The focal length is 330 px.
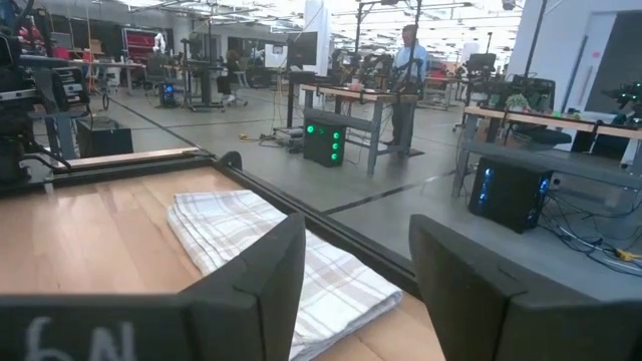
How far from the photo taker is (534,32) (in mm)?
4374

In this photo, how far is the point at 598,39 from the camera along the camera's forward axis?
3865 mm

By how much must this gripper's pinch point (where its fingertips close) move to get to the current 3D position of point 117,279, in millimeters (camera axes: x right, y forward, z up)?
(-246, 270, -99)

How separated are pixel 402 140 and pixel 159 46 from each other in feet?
13.243

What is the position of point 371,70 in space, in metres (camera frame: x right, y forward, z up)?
(0.581, 3.534, 1.185)

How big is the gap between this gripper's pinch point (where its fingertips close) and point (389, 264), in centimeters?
33.1

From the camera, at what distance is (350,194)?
315.3cm

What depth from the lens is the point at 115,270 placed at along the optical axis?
0.395 metres

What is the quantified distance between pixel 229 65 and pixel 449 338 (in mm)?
5754

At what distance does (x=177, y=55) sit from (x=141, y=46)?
52.2 centimetres

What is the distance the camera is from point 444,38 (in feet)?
16.473

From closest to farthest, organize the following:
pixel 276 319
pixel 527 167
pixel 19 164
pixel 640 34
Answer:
pixel 276 319 < pixel 19 164 < pixel 527 167 < pixel 640 34

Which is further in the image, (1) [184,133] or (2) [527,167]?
(1) [184,133]

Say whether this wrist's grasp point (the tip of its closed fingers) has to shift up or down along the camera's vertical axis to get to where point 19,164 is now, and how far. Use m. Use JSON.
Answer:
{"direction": "up", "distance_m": 0.044}

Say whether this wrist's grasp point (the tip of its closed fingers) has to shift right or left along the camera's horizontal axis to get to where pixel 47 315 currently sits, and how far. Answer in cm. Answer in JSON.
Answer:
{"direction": "left", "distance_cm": 4.0}

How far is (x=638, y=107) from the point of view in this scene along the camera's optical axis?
7.734ft

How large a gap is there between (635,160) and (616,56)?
186.1cm

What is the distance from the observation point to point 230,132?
4.561 metres

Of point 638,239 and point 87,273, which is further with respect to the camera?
point 638,239

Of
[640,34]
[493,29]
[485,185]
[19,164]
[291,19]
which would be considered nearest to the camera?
[19,164]

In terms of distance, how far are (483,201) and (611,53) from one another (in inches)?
98.98

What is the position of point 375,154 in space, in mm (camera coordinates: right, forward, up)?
(653, 3709, 280)

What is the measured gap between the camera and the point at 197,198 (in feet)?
1.763

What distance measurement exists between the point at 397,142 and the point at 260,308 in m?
4.364

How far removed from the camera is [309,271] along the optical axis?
1.263ft

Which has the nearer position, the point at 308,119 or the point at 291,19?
the point at 308,119

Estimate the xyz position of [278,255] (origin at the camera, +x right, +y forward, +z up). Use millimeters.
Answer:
(-9, 76, -18)
